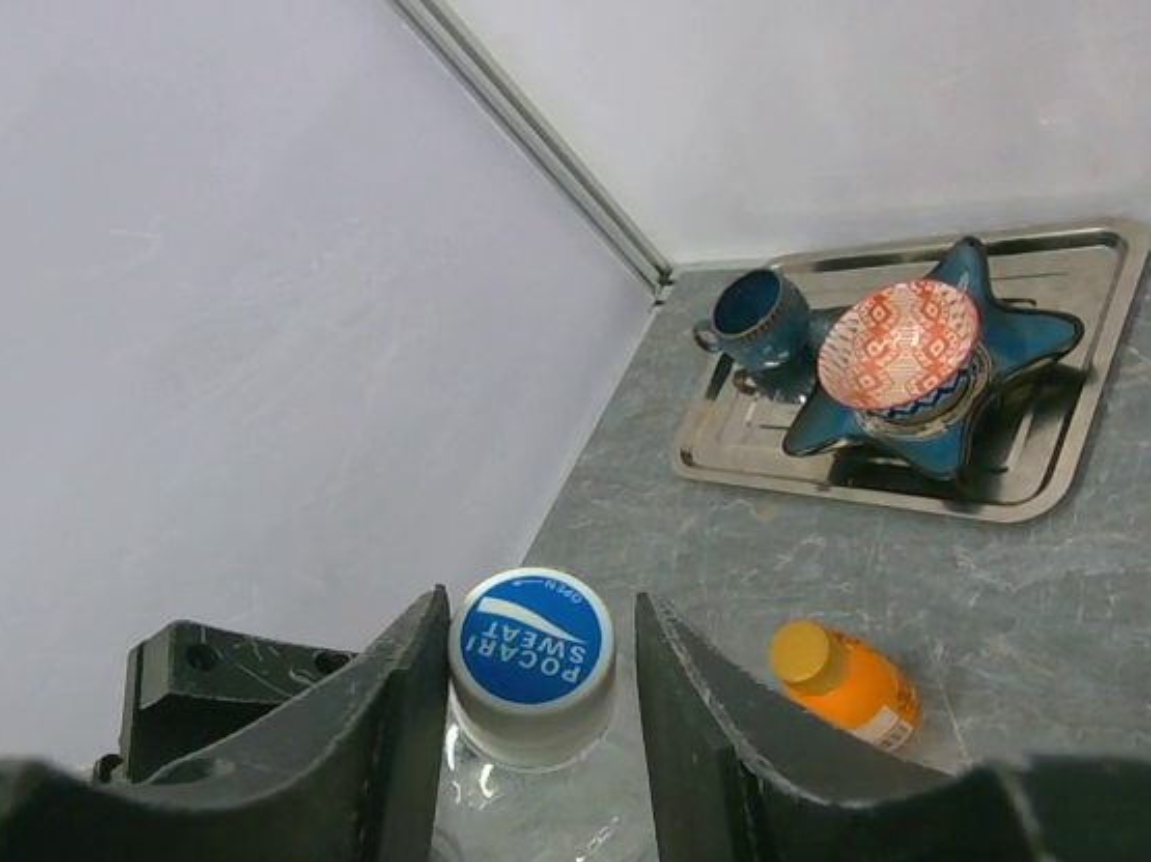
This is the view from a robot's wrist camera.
- width of the blue cup less than 100 millimetres?
(A) Yes
(B) No
- A
- Where the blue-and-white cap at (531, 653) is the reference, is the star-shaped dish at (1025, 340) right or left of it in the photo?
(A) left
(B) right
- B
- Down or up in the picture: which way must the blue-and-white cap at (531, 653) go to end up at the patterned bowl at (892, 361)?
(A) down
(B) up
- B
- Tell me whether the blue-and-white cap at (531, 653) is left or right of the patterned bowl at (892, 361) in the image.
(A) right
(B) left
- B
- Toward which side of the frame must the star-shaped dish at (1025, 340) be moved to get to the blue cup? Choose left or right.
(A) right
(B) left
- B
- The patterned bowl at (892, 361) stays where it is. Does the metal tray at (1081, 270) need to be moved left or right to reach it?
(A) right
(B) left
- B
- Suppose the blue-and-white cap at (531, 653) doesn't move. Would the metal tray at (1081, 270) have to travel farther from the camera or closer to the camera to reach it?
(A) closer
(B) farther
- A
- If you start at the star-shaped dish at (1025, 340) and move toward the blue-and-white cap at (531, 653) in the picture, do you go down or up?
(A) up
(B) down
- B
